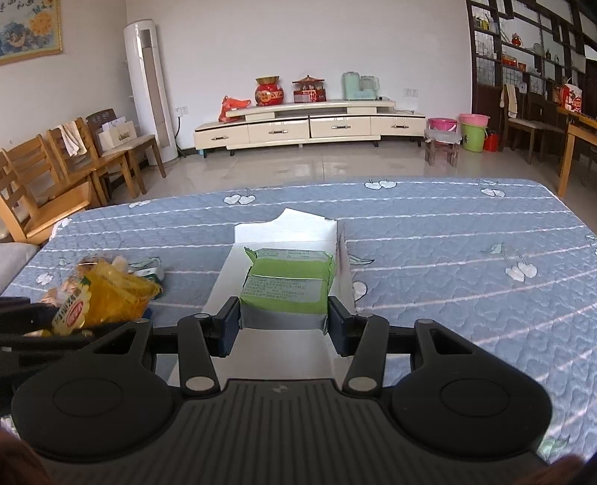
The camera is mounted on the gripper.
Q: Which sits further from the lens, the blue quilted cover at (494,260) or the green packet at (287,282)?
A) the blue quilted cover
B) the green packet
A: A)
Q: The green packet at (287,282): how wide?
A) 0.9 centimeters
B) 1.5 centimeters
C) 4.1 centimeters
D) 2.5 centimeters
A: C)
